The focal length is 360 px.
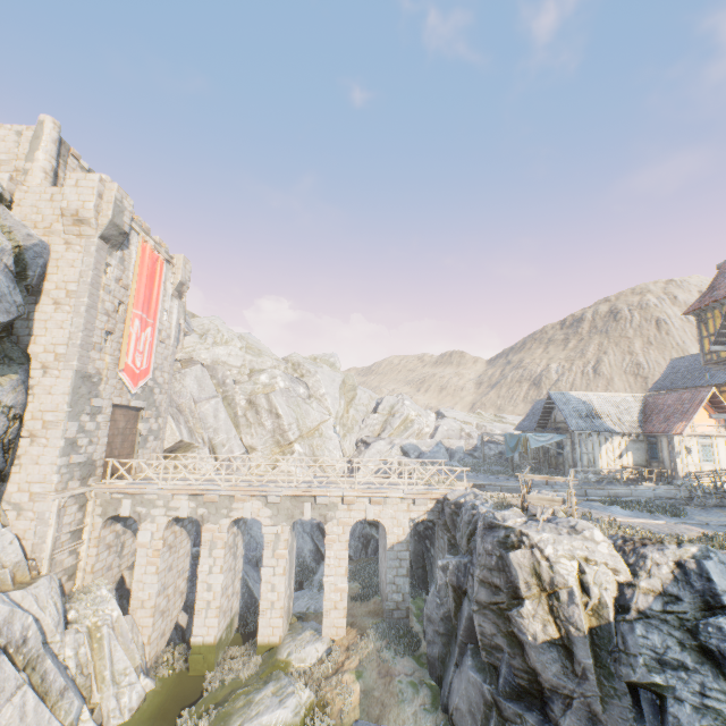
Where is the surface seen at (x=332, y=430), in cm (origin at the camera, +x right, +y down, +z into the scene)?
(-310, 697, 3747)

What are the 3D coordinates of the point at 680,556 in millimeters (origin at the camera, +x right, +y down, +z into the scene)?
(7943, 4845, 9094)

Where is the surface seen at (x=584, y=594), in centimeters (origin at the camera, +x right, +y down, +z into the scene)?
(570, 596, 933)

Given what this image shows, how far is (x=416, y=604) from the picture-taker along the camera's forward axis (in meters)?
20.0

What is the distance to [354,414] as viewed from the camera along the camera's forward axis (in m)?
41.2

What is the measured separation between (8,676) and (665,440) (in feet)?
112

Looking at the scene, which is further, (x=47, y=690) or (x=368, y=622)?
(x=368, y=622)

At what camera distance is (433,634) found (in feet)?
47.9

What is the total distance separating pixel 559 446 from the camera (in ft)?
91.8

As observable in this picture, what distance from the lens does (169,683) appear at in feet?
52.8

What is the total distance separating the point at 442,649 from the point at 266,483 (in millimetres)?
10170

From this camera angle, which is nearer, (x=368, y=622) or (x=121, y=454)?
(x=368, y=622)

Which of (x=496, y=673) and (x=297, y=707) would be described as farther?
(x=297, y=707)

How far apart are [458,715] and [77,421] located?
62.0ft

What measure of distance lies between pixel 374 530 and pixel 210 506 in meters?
15.8

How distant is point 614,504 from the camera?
1617 centimetres

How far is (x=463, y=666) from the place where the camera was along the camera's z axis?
1202 cm

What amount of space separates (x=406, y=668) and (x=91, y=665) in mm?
12592

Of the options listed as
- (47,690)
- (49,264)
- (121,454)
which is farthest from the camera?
(121,454)

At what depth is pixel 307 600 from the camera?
70.2 ft

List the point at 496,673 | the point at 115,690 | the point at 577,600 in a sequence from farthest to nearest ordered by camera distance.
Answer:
the point at 115,690 → the point at 496,673 → the point at 577,600

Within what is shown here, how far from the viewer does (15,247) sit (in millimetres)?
15430

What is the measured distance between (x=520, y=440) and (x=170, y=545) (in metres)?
23.1
